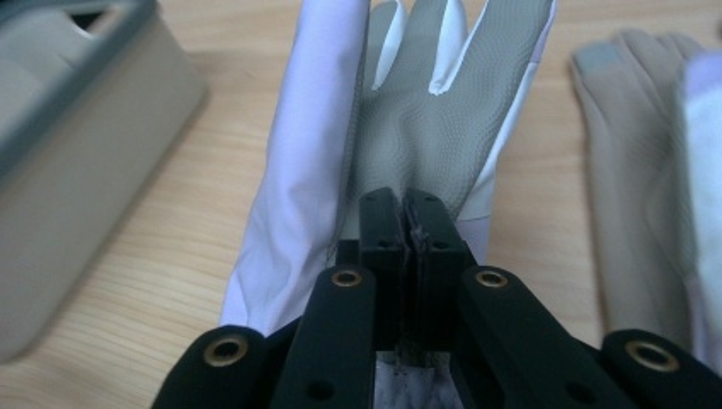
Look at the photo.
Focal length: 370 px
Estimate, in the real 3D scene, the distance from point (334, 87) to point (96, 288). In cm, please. 21.6
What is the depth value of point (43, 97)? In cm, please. 20.5
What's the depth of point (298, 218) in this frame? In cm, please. 13.3
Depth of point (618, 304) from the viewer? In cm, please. 15.3
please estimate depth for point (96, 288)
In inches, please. 9.4
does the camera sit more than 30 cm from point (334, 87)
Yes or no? No.
